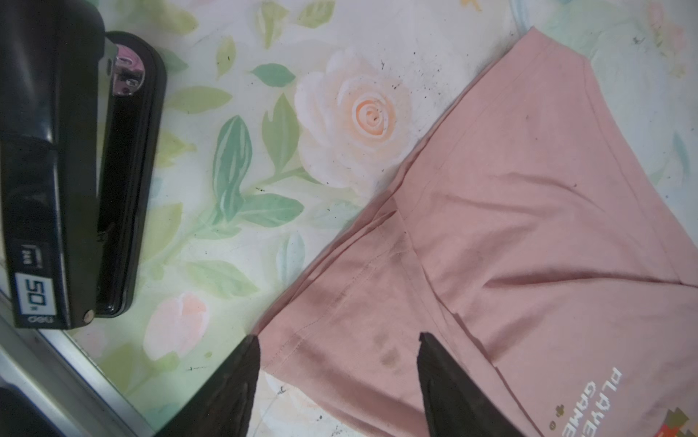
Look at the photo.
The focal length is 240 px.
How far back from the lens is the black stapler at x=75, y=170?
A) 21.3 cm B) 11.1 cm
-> B)
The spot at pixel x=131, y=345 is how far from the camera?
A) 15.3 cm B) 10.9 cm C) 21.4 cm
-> A)
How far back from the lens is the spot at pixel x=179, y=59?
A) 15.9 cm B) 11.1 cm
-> A)
